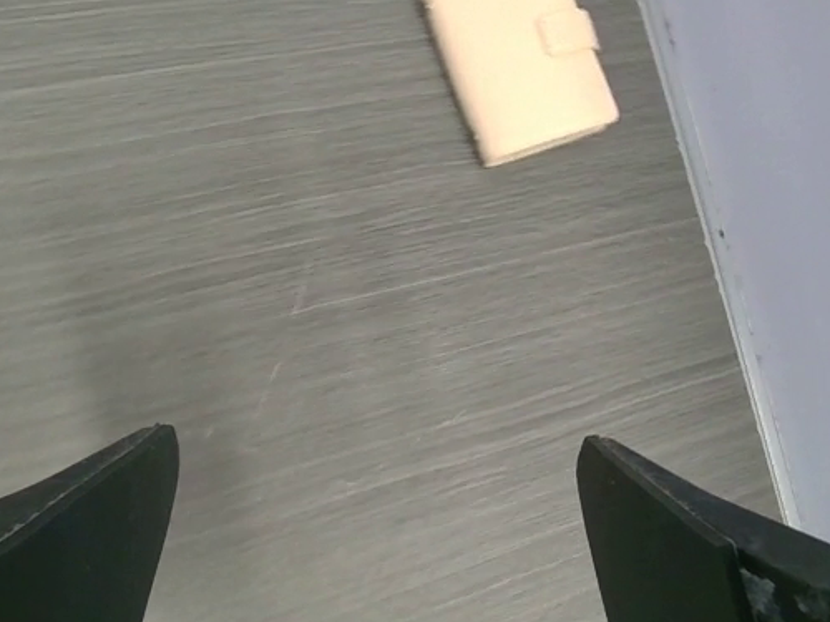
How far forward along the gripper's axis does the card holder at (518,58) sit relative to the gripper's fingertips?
10.9 inches

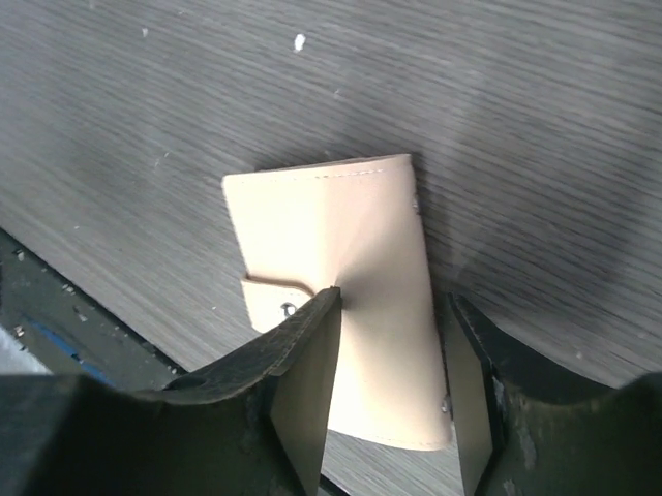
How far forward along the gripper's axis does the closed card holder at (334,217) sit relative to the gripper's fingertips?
0.6 inches

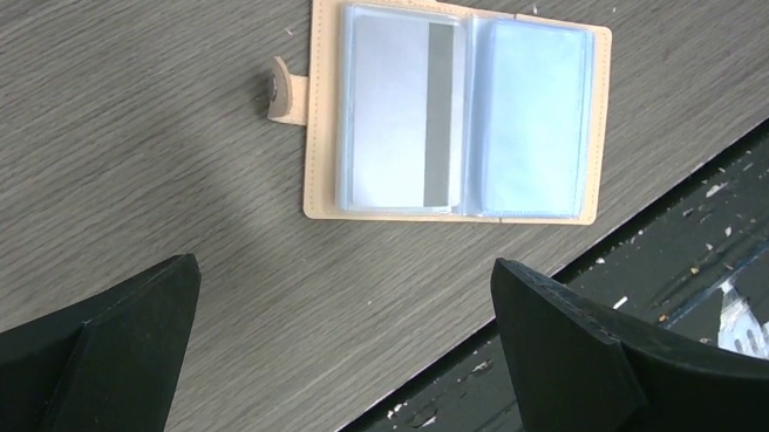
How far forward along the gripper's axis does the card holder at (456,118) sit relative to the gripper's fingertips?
4.2 inches

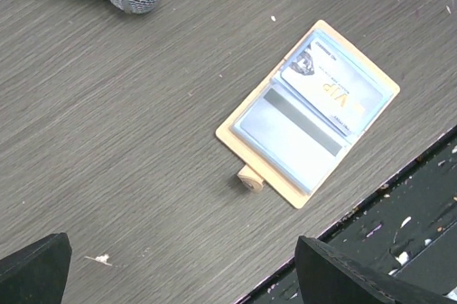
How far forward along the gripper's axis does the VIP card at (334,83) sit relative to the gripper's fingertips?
9.0 inches

